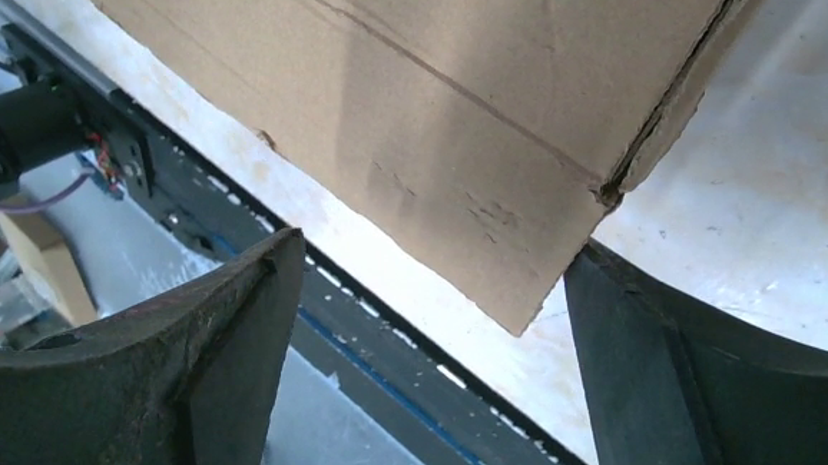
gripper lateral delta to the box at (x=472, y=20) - Right by 10 millimeters
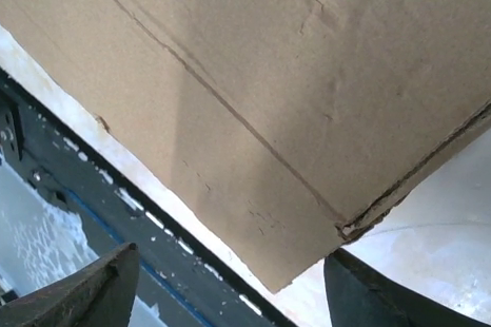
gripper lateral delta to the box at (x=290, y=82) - Right by 18 millimeters
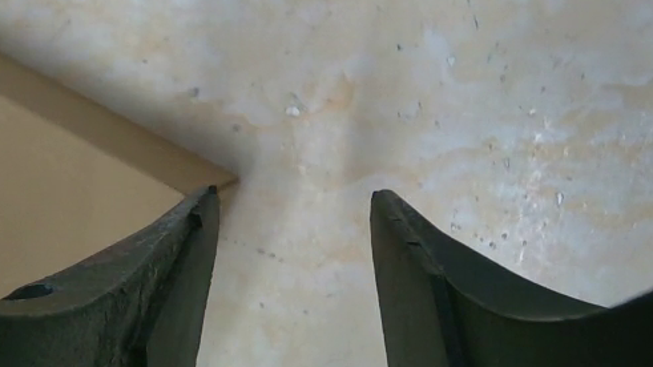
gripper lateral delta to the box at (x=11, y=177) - Left by 141 millimeters
